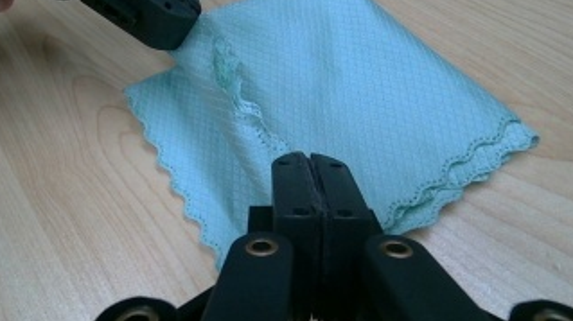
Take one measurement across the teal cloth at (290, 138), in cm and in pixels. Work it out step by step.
Real span: about 12.1 cm
Endpoints: (189, 216), (419, 40)
Apparent span = sqrt((419 - 189)^2 + (216 - 40)^2) = 290 px
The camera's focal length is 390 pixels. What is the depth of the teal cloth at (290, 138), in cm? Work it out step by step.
Distance from the camera = focal length * real span / apparent span = 390 * 12.1 / 290 = 16.3 cm
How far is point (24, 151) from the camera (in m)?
0.17
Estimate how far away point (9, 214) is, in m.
0.16
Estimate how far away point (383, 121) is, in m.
0.15
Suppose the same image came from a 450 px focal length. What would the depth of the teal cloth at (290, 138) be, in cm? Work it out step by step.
Distance from the camera = focal length * real span / apparent span = 450 * 12.1 / 290 = 18.8 cm
